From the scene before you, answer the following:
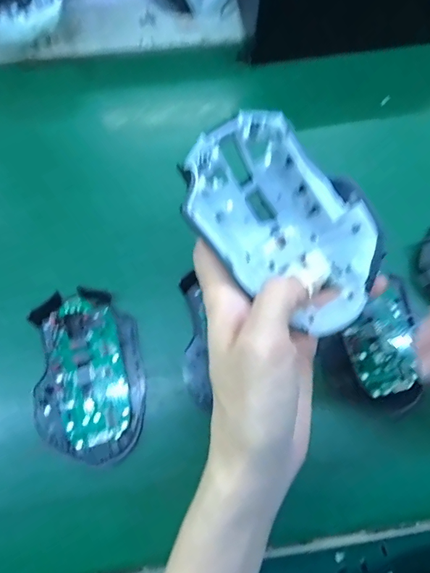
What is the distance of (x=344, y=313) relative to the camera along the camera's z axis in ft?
0.668

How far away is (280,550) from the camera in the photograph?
263mm

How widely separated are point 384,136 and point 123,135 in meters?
0.240

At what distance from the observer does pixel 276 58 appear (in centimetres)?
34.8

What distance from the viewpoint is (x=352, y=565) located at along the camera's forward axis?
257mm

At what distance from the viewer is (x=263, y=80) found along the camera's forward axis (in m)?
0.359

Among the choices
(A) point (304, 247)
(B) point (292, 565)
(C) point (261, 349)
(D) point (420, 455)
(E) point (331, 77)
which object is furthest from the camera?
(E) point (331, 77)

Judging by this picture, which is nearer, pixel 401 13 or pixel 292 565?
pixel 292 565

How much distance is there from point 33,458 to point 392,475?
26.7 centimetres

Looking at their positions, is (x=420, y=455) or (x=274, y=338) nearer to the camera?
(x=274, y=338)

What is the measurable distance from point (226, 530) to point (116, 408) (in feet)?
0.391

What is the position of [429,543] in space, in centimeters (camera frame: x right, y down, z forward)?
(14.1, 16.9, 26.5)

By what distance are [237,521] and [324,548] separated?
12.0cm

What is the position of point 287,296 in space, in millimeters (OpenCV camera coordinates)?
(32, 4, 180)

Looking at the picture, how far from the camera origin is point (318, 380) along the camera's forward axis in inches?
13.00

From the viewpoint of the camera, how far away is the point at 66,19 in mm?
361

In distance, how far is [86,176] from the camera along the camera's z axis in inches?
15.54

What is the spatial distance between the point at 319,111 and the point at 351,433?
276mm

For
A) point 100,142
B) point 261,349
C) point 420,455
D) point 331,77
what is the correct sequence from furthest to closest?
point 100,142, point 331,77, point 420,455, point 261,349

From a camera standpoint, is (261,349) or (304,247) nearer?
(261,349)

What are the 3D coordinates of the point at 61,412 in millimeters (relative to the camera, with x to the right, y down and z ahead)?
(-102, 84, 269)

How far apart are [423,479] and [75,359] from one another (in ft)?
0.879

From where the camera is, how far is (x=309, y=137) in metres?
0.372
